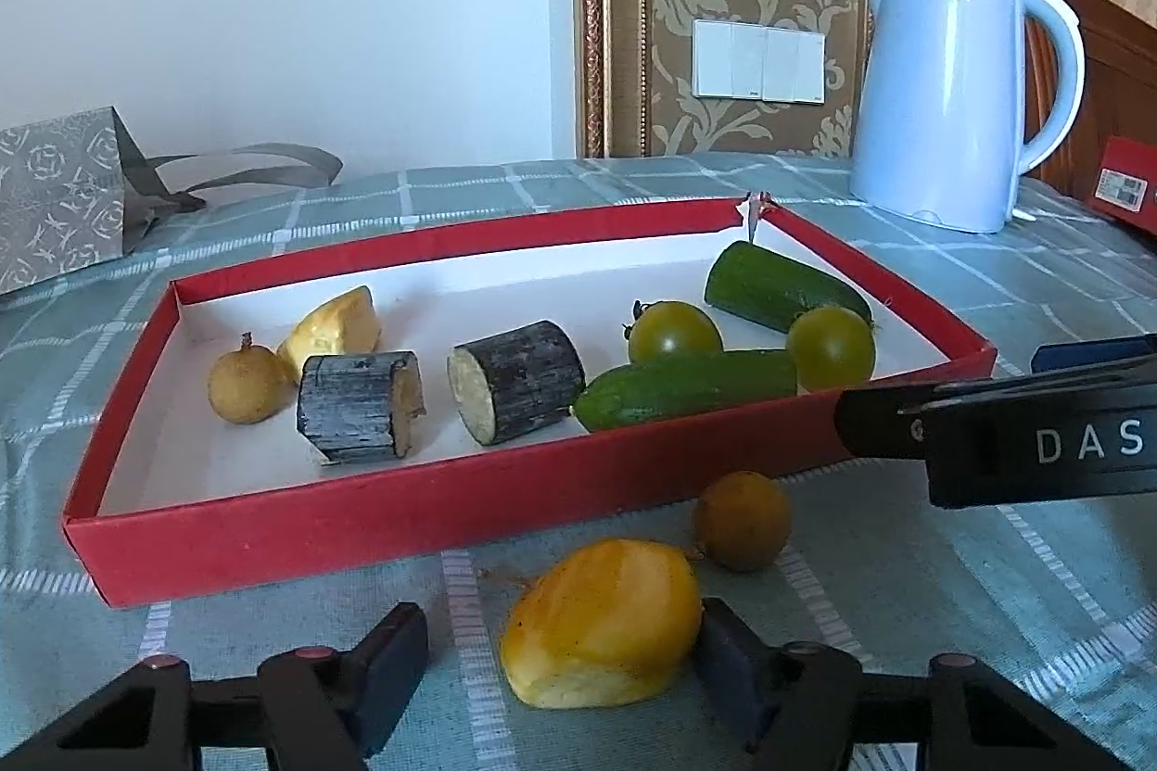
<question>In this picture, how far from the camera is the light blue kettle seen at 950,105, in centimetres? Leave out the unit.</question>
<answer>44.5</answer>
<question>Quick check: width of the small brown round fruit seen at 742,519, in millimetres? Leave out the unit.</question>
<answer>27</answer>
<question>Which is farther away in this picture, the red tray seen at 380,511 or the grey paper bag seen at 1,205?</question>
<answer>grey paper bag</answer>
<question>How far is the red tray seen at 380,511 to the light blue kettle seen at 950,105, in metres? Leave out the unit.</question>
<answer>0.542</answer>
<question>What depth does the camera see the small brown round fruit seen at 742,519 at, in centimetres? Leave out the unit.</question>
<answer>17.7</answer>
